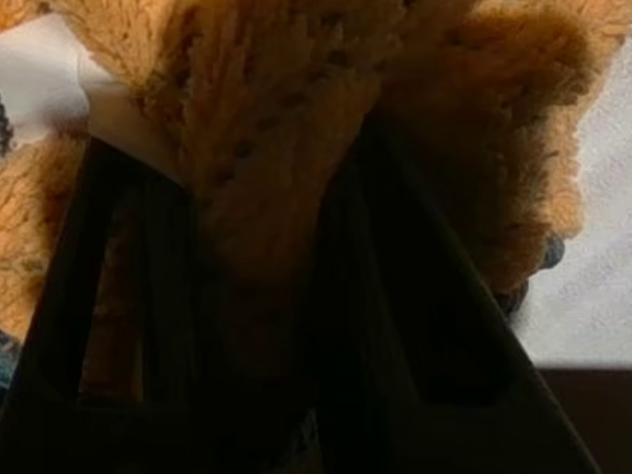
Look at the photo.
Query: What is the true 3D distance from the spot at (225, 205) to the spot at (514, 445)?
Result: ~1.5 inches
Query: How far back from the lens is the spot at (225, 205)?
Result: ~3.9 inches
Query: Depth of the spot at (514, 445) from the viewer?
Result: ~3.1 inches
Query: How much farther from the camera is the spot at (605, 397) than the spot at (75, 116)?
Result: ~2.1 inches
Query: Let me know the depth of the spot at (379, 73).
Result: ~4.2 inches
